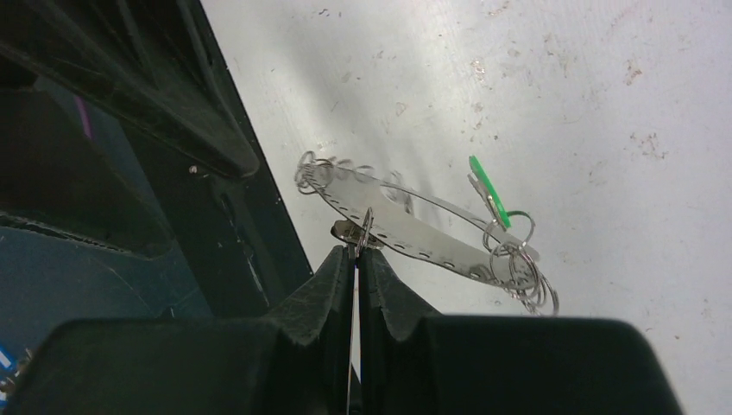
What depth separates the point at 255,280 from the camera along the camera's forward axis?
41.9cm

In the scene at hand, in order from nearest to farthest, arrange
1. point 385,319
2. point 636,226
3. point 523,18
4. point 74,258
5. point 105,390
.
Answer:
point 105,390 → point 385,319 → point 523,18 → point 636,226 → point 74,258

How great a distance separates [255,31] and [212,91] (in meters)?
0.283

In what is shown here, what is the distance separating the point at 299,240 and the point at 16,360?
0.428 meters

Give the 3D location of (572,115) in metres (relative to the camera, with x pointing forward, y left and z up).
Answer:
(0.345, -0.194, 0.085)

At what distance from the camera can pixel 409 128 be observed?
1.196 ft

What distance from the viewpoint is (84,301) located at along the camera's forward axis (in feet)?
1.491

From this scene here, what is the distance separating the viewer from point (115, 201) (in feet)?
0.425

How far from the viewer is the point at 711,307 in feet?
1.222

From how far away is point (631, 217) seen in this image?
0.361 metres

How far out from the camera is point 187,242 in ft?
1.371

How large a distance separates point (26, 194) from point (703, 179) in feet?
1.574

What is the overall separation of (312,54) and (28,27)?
0.999 feet

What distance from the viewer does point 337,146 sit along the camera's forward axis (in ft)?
1.235

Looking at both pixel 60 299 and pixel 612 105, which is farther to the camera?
pixel 60 299

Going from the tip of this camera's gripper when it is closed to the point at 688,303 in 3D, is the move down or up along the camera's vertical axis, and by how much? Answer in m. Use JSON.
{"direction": "down", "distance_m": 0.080}

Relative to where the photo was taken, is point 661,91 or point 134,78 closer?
point 134,78

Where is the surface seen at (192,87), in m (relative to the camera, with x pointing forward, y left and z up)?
(0.110, 0.050, 0.035)

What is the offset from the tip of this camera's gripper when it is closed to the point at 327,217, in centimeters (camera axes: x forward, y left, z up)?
(24.6, 3.5, 0.7)

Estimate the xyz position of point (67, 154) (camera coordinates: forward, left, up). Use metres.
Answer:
(0.125, 0.100, 0.018)

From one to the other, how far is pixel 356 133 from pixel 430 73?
89mm

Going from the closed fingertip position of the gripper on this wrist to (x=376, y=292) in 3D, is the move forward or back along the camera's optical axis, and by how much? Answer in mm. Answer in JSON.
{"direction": "back", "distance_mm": 56}

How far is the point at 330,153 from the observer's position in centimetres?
37.9

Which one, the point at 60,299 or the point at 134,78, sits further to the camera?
the point at 60,299

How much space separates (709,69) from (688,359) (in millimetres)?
288

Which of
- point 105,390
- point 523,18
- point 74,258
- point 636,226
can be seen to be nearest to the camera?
point 105,390

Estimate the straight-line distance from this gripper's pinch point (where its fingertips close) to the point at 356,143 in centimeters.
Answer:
23.9
